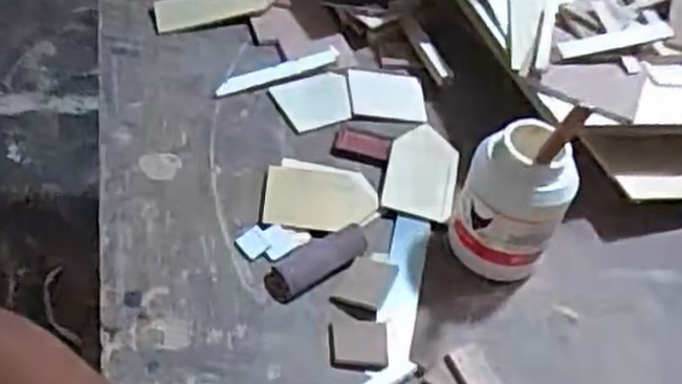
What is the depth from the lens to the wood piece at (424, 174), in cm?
91.5
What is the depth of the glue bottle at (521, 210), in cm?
79.3
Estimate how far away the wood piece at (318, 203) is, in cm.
88.3
